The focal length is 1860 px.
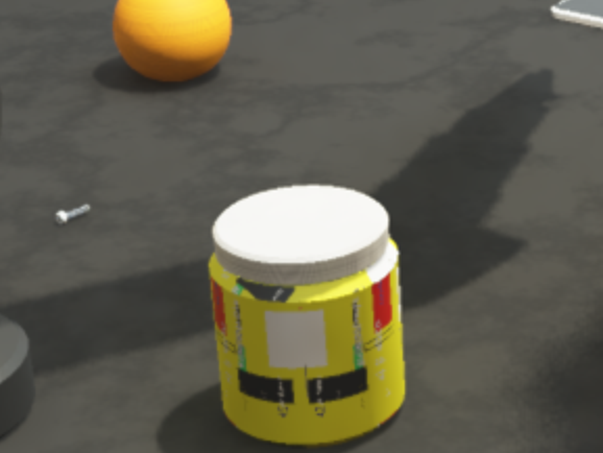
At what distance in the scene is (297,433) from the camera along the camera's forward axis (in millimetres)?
882

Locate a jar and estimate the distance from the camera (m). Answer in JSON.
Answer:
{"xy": [307, 316], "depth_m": 0.854}

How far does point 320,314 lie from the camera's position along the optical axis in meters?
0.854

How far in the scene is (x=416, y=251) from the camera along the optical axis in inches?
42.25

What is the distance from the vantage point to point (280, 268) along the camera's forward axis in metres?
0.849

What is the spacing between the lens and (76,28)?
57.88 inches
